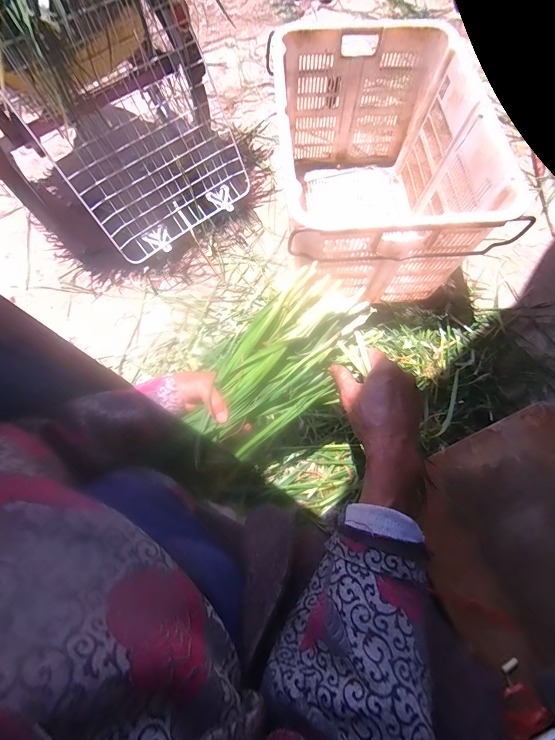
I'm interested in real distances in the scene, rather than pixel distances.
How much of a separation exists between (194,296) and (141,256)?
0.181 metres

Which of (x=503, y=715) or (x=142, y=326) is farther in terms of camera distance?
(x=142, y=326)

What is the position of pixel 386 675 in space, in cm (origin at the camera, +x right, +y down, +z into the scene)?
(7.6, 21.3, 22.6)

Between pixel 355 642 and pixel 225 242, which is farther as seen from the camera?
pixel 225 242

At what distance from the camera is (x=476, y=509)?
504 millimetres

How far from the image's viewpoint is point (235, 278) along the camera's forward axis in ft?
3.338

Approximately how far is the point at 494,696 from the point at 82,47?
4.426 feet

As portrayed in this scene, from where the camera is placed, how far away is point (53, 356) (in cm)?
36.5

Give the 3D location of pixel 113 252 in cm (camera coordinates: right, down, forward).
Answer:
(-52.7, -37.7, 104.2)

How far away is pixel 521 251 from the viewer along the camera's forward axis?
1094mm

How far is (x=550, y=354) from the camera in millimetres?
961

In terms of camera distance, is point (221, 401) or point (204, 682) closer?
point (204, 682)

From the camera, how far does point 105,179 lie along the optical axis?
793 millimetres

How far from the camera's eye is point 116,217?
2.745 feet

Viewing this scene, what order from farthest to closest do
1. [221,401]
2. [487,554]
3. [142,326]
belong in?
[142,326], [487,554], [221,401]

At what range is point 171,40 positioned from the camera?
2.478 feet

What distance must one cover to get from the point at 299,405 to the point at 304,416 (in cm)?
22.2

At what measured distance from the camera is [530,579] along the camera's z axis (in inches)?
19.30

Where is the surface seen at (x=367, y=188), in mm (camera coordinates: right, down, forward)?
(314, -630, 1130)

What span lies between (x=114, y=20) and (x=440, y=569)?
122.5 cm

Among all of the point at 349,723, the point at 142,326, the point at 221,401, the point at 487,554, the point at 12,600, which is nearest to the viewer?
the point at 12,600

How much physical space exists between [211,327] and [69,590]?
810 millimetres

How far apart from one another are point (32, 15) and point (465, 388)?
45.63 inches
